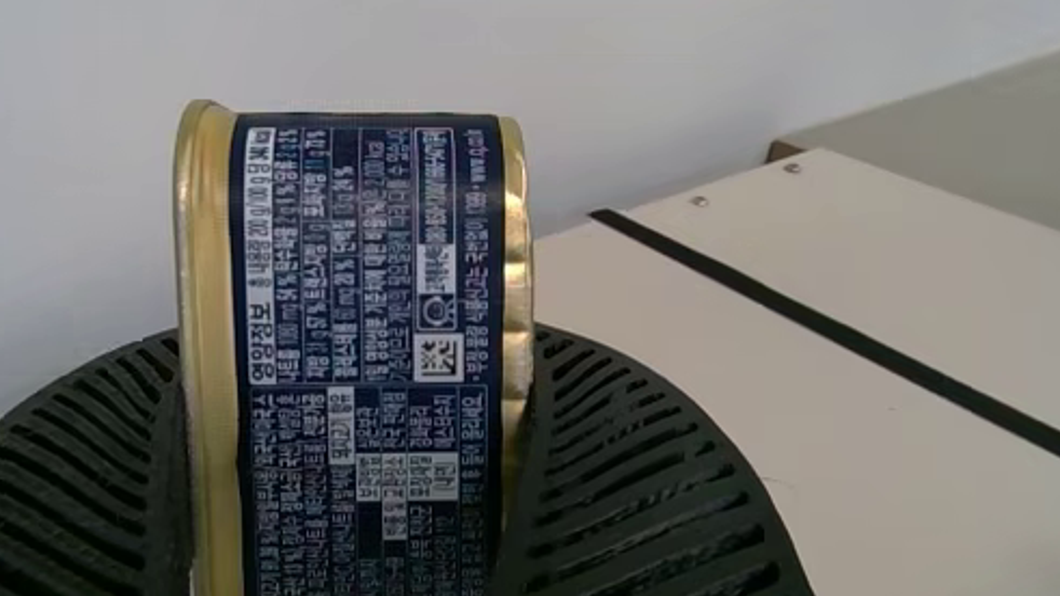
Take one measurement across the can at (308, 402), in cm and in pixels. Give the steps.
True span ≈ 4.5 cm
Edge pixels: (189, 407), (528, 393)
Span in pixels = sqrt((528 - 189)^2 + (407 - 393)^2) = 339 px
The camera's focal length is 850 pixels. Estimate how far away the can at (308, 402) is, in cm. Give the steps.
Distance from the camera = focal length * true span / span in pixels = 850 * 4.5 / 339 = 11.3 cm
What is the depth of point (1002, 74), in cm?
105.0
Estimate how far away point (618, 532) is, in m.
0.089
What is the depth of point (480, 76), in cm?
53.4
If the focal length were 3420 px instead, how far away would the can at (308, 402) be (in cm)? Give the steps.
Distance from the camera = focal length * true span / span in pixels = 3420 * 4.5 / 339 = 45.4 cm
